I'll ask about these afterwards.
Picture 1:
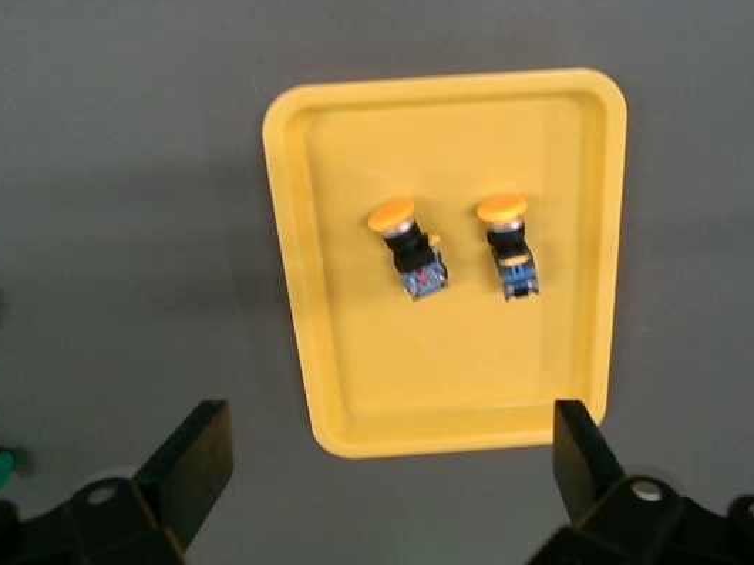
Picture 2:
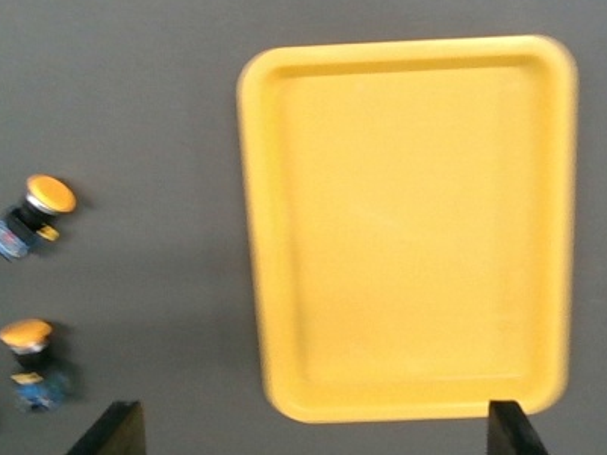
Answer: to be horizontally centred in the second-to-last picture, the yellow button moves left.
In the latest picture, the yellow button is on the left.
